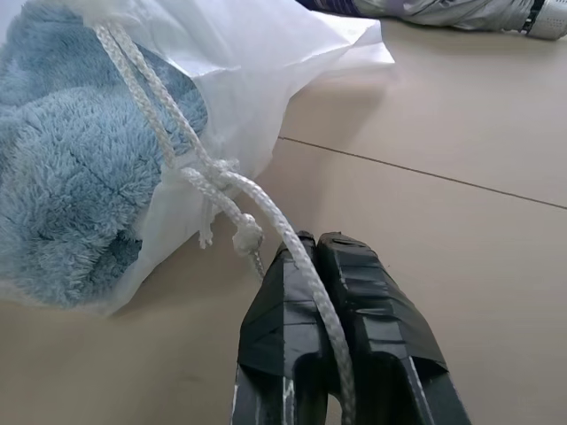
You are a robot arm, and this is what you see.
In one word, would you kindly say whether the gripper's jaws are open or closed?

Closed

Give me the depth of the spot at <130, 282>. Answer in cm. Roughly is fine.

11 centimetres

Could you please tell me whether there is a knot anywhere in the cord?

Yes, there is.

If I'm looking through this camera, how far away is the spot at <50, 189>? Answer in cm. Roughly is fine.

9 centimetres

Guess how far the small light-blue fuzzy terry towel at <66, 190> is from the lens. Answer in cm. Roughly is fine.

9 centimetres

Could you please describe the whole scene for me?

A black gripper reaches in from the bottom of the view, with a white cord running over it from a white bag. The bag has fluffy light-blue material in it and rests on a plain beige surface with a thin dark seam. Part of a silvery and purple object can be seen at the top right.

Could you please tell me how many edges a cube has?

Twelve edges

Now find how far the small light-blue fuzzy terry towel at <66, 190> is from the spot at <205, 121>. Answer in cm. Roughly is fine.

4 centimetres

